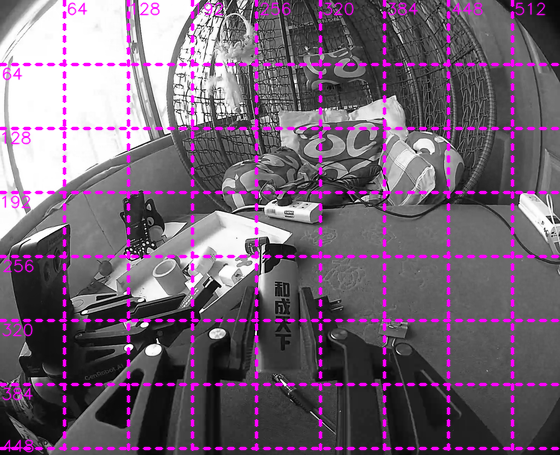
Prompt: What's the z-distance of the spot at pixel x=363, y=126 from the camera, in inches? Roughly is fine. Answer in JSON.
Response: {"value_in": 29}

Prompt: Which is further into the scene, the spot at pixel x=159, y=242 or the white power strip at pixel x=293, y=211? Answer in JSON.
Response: {"value": "spot at pixel x=159, y=242"}

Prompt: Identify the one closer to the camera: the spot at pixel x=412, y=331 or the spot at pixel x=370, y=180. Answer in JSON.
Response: {"value": "spot at pixel x=412, y=331"}

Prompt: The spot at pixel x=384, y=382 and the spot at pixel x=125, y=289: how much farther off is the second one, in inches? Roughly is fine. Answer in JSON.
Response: {"value_in": 13}

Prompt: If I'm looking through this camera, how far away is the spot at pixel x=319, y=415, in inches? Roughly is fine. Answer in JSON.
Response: {"value_in": 6}

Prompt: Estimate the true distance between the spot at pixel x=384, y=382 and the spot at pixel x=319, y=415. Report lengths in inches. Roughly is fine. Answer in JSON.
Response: {"value_in": 6}

